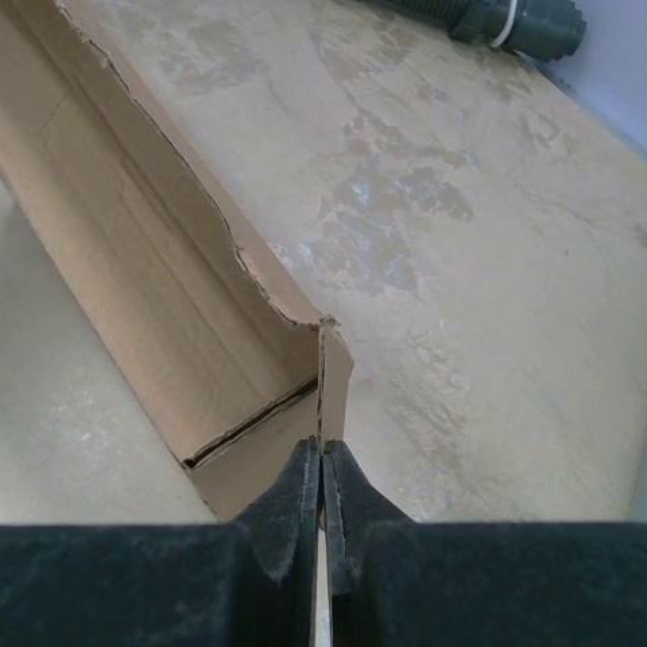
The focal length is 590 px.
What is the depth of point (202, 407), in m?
0.172
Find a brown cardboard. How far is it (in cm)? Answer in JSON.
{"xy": [225, 347], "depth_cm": 17.9}
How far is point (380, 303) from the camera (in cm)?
40.8
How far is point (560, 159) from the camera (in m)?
0.498
